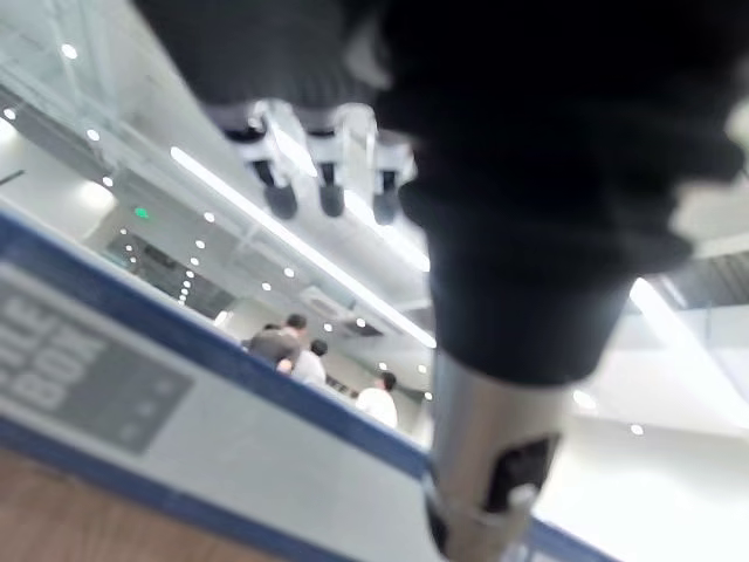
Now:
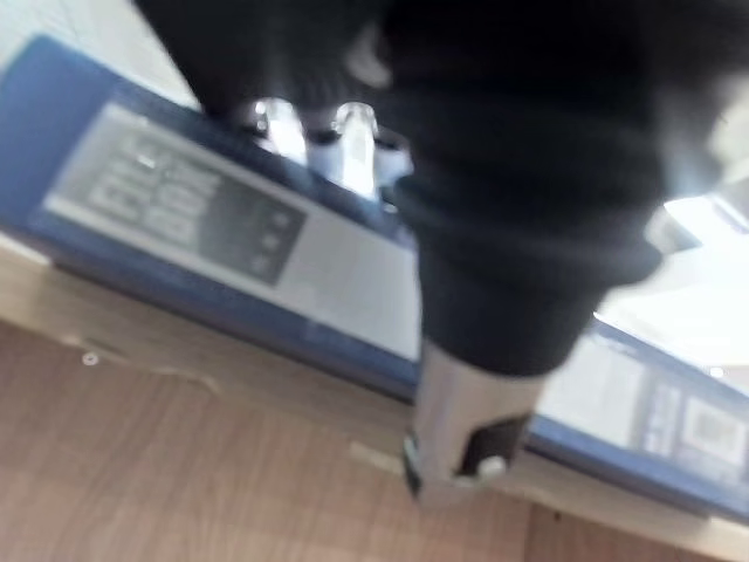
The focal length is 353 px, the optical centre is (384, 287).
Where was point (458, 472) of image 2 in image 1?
on the gripper
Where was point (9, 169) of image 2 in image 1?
out of view
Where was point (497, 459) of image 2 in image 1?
on the gripper
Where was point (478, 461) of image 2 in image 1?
on the gripper
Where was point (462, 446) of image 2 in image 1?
on the gripper
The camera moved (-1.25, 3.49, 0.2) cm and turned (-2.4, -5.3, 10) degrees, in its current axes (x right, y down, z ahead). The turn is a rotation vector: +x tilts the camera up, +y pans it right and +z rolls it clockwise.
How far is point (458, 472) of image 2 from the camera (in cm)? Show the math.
Same point in image 1: it moves with the camera, so can't triangulate
Estimated depth ≈ 8.0 cm
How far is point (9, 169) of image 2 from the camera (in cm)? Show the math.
Same point in image 1: out of view, so can't triangulate
Estimated depth ≈ 7.2 cm
